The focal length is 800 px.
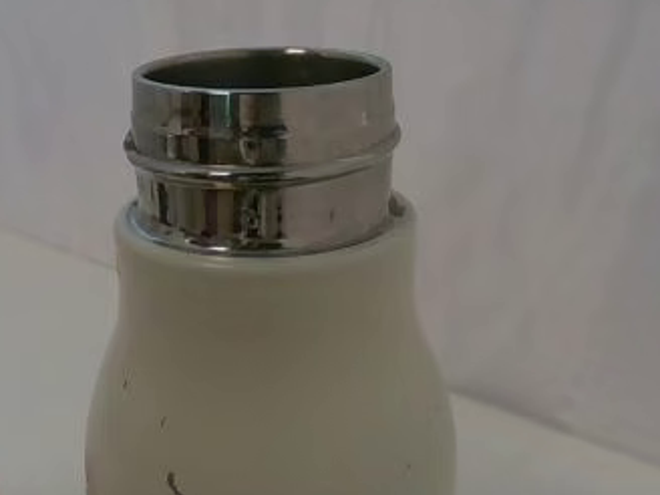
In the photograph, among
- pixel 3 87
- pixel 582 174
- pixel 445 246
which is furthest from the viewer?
pixel 3 87

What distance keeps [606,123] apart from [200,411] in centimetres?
37.0

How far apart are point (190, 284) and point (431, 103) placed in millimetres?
385

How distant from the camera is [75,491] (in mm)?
380

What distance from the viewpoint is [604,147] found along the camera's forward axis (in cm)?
43.9

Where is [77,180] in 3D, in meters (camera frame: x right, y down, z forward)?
(-0.198, -0.053, 0.611)

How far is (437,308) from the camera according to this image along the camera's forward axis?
1.691 feet

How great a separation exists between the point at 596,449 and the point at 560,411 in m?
0.030

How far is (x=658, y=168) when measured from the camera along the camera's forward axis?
429 millimetres

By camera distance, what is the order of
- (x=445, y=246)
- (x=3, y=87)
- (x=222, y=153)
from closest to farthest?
(x=222, y=153)
(x=445, y=246)
(x=3, y=87)

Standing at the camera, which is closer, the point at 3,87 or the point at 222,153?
the point at 222,153

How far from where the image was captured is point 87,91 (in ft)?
1.900

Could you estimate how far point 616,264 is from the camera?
45.4 cm

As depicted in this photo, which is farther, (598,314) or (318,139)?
(598,314)

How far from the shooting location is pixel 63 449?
412 millimetres

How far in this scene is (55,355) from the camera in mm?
507

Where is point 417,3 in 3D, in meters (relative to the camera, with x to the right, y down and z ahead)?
(0.047, -0.134, 0.463)

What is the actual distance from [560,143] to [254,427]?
14.61 inches

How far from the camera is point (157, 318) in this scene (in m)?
0.113

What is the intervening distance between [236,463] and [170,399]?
14mm

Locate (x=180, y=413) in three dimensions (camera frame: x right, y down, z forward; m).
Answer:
(-0.022, 0.025, 0.114)

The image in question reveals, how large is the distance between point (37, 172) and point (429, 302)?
1.094ft

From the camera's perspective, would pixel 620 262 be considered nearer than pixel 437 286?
Yes
